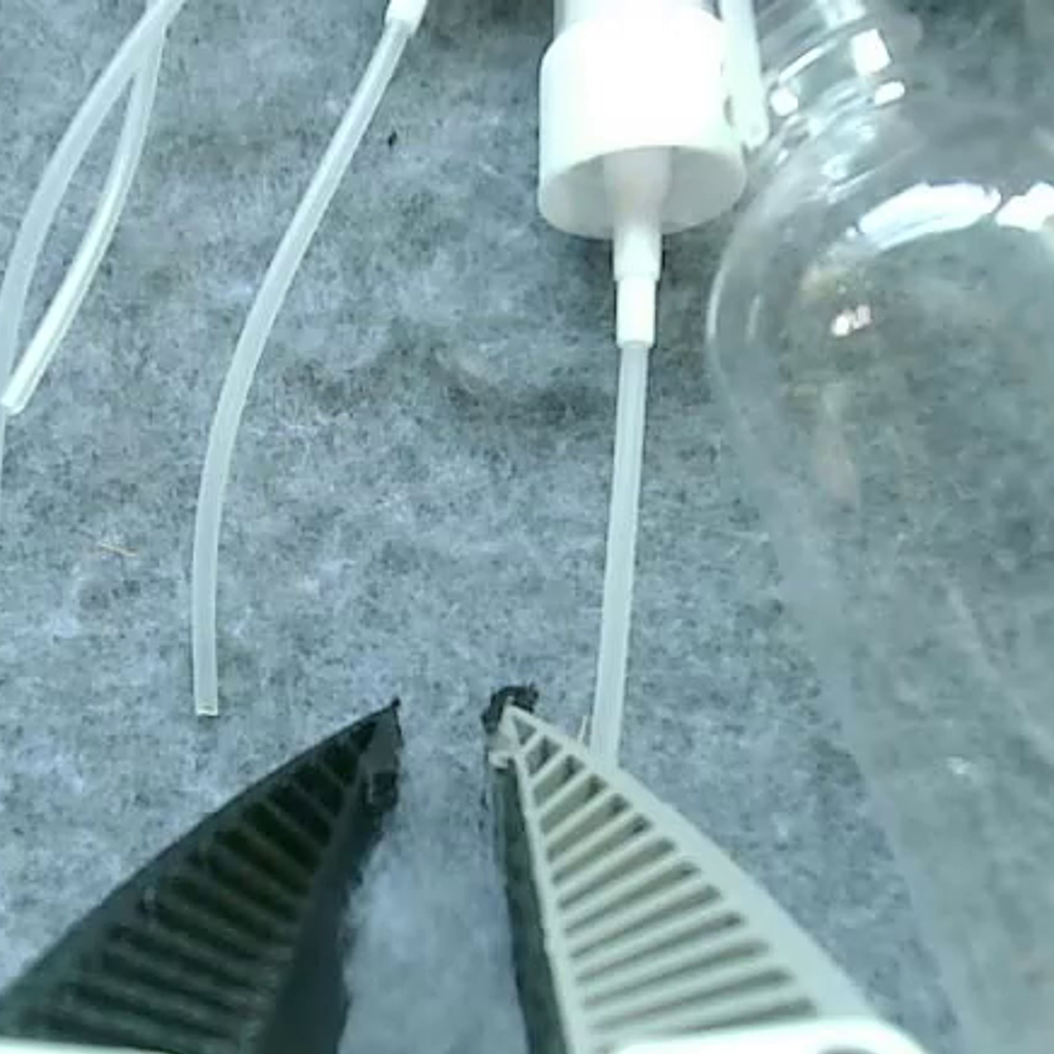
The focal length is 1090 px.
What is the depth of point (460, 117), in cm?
14.0
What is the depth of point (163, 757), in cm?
14.6
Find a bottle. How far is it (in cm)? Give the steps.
Position in the image: (1023, 682)
Edge pixels: (954, 59), (954, 999)
Size in pixels = 999 − 59 = 940 px
True size ≈ 10.7 cm
Distance from the camera = focal length × true size ÷ size in pixels = 1090 × 10.7 ÷ 940 = 12.4 cm
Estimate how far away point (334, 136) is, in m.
0.144
